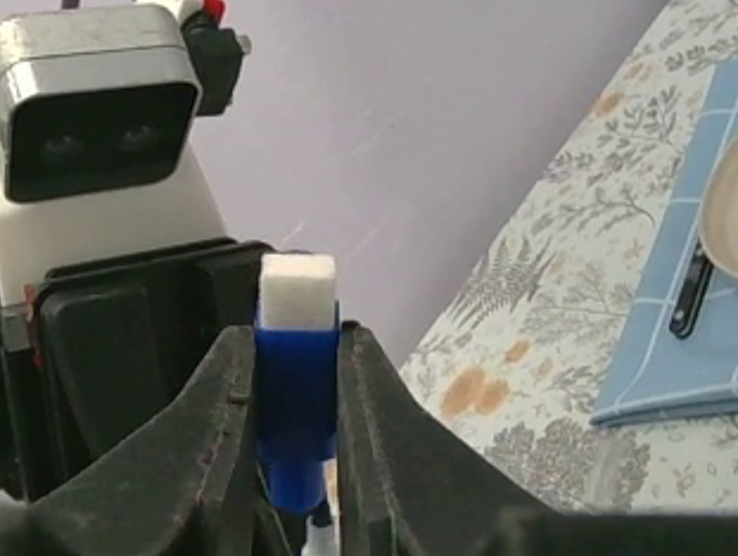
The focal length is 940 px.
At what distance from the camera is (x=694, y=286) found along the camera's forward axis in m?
0.558

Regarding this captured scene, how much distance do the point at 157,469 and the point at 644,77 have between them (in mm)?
791

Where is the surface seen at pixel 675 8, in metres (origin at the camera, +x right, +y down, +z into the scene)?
(0.277, -0.246, 0.853)

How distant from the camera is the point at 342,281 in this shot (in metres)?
0.840

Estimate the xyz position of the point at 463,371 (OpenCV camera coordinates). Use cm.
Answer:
(7.2, 7.2, 73.1)

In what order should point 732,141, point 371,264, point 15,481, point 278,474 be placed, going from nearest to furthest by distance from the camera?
point 278,474
point 15,481
point 732,141
point 371,264

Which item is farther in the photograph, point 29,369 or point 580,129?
point 580,129

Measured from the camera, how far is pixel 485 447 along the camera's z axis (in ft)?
2.109

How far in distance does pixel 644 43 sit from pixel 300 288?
79.0 cm

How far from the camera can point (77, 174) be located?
21.1cm

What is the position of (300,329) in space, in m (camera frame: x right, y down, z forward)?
(-0.010, 0.007, 0.139)

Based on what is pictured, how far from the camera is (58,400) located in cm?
20.3

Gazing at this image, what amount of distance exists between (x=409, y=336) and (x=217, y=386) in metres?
0.754

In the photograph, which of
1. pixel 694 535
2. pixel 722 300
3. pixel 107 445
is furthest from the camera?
pixel 722 300

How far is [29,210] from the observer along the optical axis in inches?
8.46

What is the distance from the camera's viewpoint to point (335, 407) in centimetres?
14.1

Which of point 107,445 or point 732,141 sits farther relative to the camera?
point 732,141

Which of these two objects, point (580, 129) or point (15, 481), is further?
point (580, 129)

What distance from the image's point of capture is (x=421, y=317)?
2.843 ft

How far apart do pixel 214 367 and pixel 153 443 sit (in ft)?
0.089

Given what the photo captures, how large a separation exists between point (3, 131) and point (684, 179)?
0.538 m

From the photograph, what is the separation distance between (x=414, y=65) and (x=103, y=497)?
0.788 meters

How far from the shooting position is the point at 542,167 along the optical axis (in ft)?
2.912
